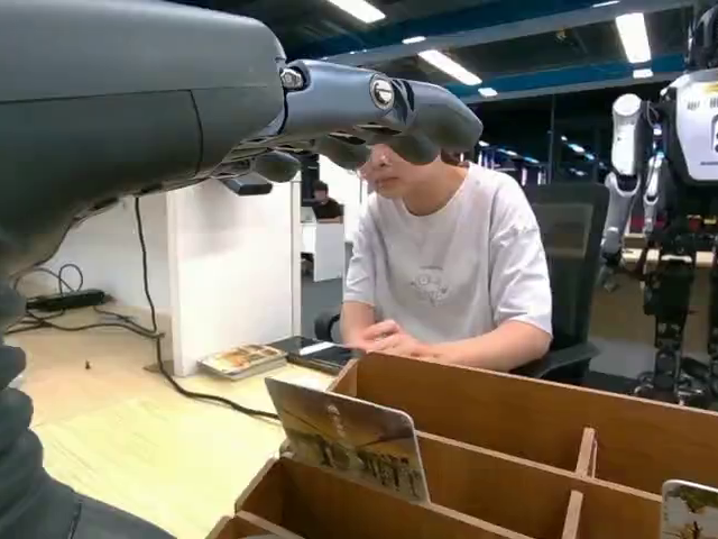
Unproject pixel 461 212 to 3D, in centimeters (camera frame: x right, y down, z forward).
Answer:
(16.3, -9.0, 76.6)

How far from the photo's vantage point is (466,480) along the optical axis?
0.536 ft

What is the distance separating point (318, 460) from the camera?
172 millimetres

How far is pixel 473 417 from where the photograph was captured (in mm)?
193

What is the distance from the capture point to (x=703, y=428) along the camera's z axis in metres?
0.153

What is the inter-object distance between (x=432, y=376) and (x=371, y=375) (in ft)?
0.096

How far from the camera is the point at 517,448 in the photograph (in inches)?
7.26

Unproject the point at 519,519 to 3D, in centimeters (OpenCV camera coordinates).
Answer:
(5.2, 8.1, 15.5)

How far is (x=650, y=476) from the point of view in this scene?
162 millimetres

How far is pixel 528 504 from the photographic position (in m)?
0.153

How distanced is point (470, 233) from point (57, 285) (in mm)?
870

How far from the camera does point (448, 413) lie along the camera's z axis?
19.9cm

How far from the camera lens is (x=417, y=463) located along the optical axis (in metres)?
0.142

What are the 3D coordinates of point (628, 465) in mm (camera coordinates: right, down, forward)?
(94, 68, 165)
